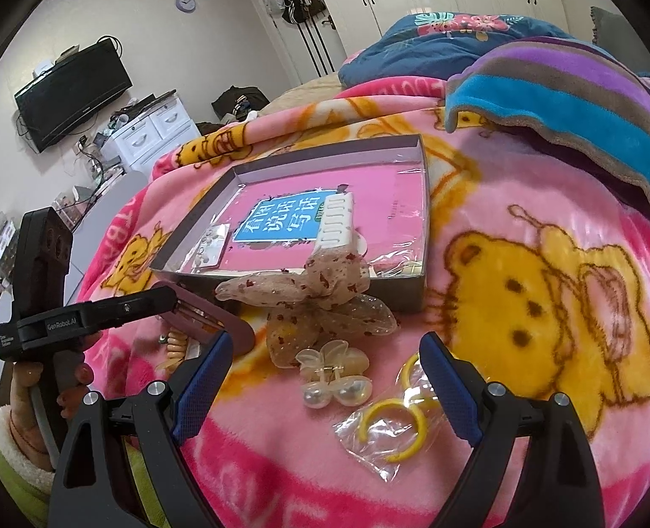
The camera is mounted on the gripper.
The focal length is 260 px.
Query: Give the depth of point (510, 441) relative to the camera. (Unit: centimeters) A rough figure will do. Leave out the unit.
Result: 4
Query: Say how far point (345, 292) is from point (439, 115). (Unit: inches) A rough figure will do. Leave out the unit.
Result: 15
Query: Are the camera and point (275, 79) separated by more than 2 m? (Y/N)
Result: Y
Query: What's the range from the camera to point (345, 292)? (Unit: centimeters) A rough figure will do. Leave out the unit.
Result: 14
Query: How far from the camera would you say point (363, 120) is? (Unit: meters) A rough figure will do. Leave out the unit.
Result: 0.44
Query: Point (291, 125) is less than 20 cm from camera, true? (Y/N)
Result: N
